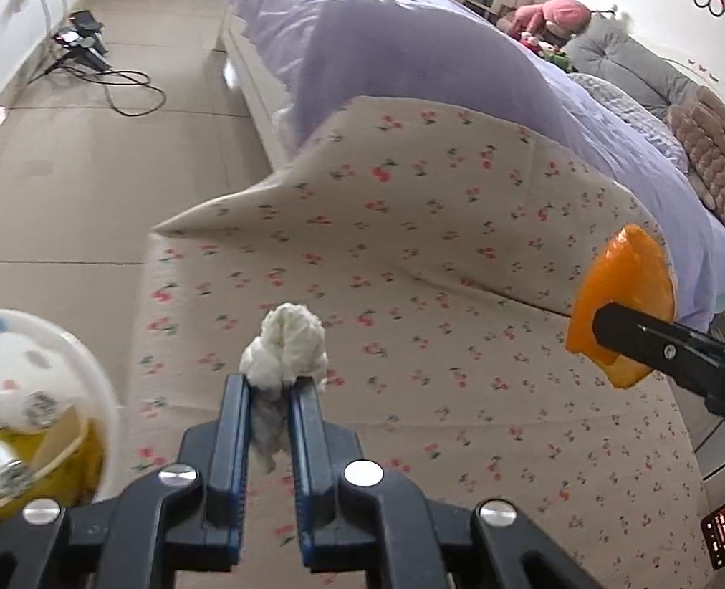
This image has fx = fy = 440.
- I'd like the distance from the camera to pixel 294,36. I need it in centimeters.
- 54.1 centimeters
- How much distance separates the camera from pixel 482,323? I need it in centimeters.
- 38.5 centimeters
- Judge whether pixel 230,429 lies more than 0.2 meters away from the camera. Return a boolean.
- false
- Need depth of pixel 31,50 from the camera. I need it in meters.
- 0.874 meters
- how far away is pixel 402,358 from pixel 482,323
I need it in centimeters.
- 10.3 centimeters
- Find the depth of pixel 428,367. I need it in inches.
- 12.9 inches
